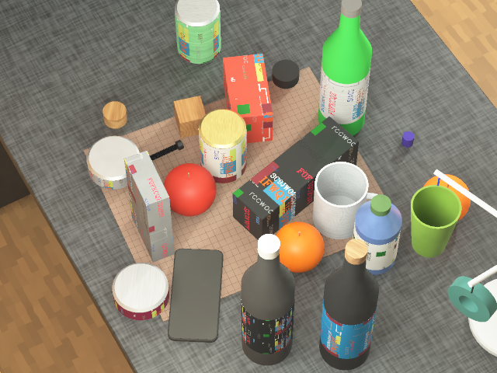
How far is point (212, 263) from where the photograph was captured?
90.08 inches

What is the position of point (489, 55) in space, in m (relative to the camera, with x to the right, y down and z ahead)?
(0.561, -0.305, 3.458)

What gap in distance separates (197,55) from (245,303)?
0.561 metres

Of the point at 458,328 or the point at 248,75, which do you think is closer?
the point at 458,328

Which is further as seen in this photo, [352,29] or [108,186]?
[108,186]

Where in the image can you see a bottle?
(345, 71)

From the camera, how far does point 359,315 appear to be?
6.736 ft

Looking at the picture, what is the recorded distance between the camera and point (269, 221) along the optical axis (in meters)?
2.277

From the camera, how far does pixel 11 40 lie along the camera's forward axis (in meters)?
2.528

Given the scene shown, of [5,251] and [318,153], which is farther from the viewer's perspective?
[5,251]

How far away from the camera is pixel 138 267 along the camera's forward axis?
2.254m

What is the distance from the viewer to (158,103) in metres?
2.459

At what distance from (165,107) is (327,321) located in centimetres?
53.5

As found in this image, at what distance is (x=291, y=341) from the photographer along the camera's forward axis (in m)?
2.200

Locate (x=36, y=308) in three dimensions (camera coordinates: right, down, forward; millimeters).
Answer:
(-444, 256, 3114)

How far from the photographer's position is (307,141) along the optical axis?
2.327 m

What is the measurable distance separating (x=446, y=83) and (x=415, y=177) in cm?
19.6

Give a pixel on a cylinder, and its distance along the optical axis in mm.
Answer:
(115, 115), 2418 mm

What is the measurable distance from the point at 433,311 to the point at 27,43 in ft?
2.726
